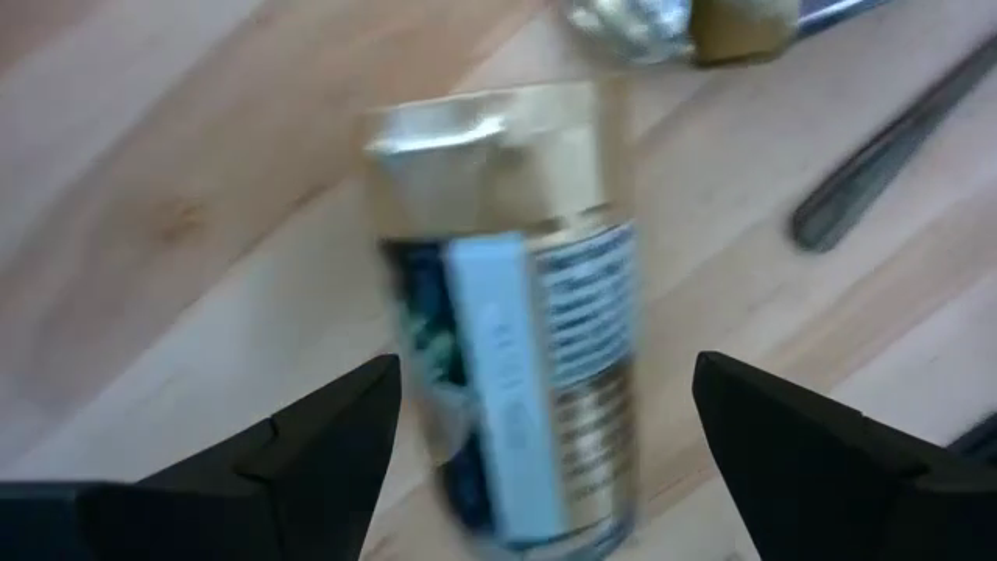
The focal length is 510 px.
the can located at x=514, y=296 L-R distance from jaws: 0.8 cm left.
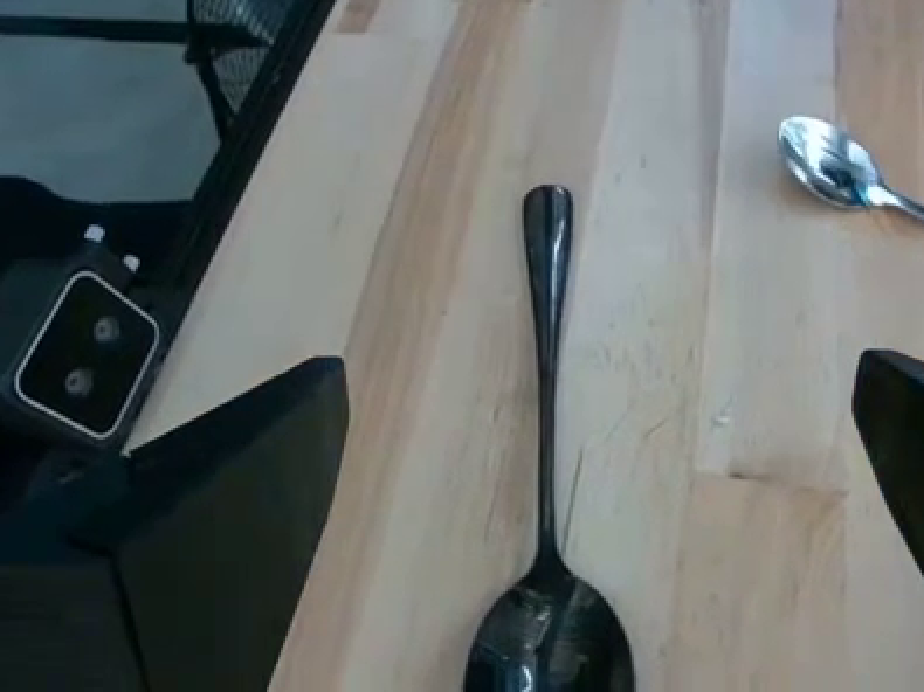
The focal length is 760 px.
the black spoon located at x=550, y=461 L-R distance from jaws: 1.0 cm left.
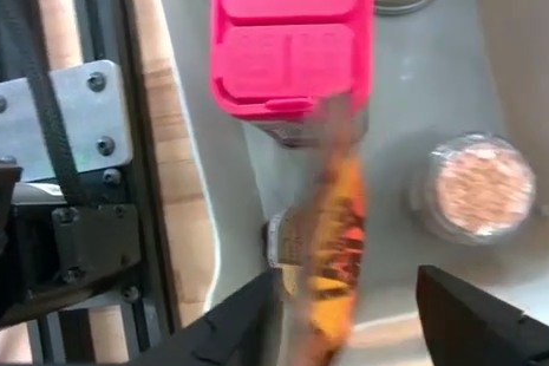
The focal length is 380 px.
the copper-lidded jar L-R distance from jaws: 4.3 cm right.
